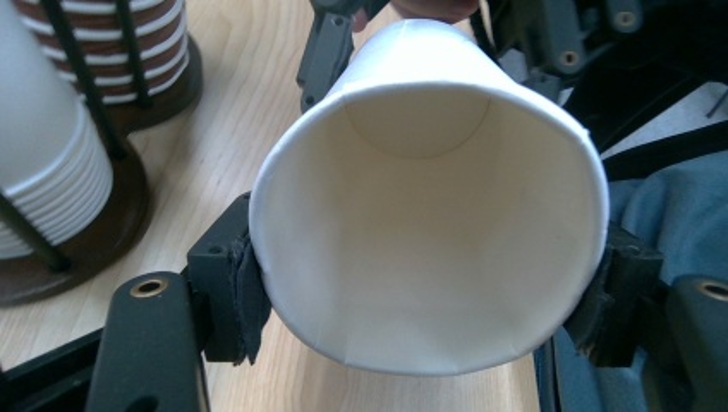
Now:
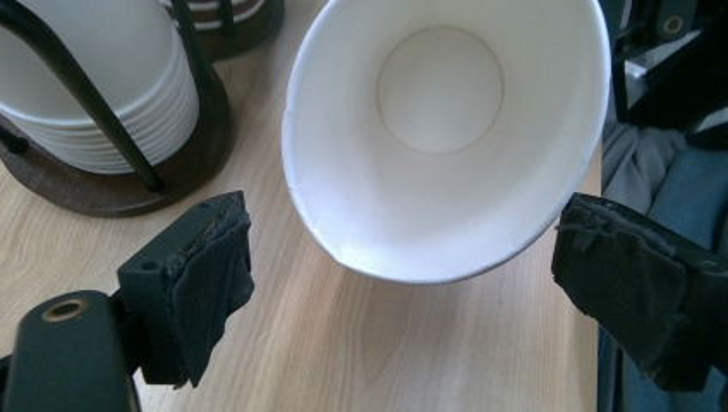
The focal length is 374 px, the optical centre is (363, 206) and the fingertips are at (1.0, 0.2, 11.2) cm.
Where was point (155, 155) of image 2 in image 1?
[59, 232]
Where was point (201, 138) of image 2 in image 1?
[114, 211]
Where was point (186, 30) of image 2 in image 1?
[94, 104]
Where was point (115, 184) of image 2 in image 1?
[9, 269]
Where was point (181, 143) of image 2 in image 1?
[90, 218]
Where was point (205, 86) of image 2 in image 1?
[118, 157]
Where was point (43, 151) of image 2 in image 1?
out of view
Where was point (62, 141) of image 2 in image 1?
out of view
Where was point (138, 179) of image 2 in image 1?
[37, 261]
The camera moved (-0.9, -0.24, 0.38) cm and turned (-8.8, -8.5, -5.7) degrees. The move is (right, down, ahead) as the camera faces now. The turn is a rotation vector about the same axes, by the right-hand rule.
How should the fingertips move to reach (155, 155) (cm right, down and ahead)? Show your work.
In image 1: (59, 232)
Lens distortion: small, but the shift is too small to rely on once the turn is undone
Depth by eye ≈ 17.7 cm
Right of the camera ≈ -10.0 cm
Down from the camera ≈ -2.4 cm
From the fingertips = (right, down, depth) - fingertips = (-10.0, -2.4, 17.7) - (1.0, 0.2, 11.2) = (-11.0, -2.6, 6.5) cm
Between the fingers? no
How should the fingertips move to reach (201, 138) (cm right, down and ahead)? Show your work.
In image 1: (114, 211)
Lens distortion: small, but the shift is too small to rely on once the turn is undone
Depth by eye ≈ 19.6 cm
Right of the camera = (x - centre x) × depth / focal length = (201 - 363) × 19.6 / 374 = -8.5 cm
Down from the camera = (y - centre y) × depth / focal length = (138 - 206) × 19.6 / 374 = -3.6 cm
From the fingertips = (right, down, depth) - fingertips = (-8.5, -3.6, 19.6) - (1.0, 0.2, 11.2) = (-9.5, -3.8, 8.4) cm
Between the fingers? no
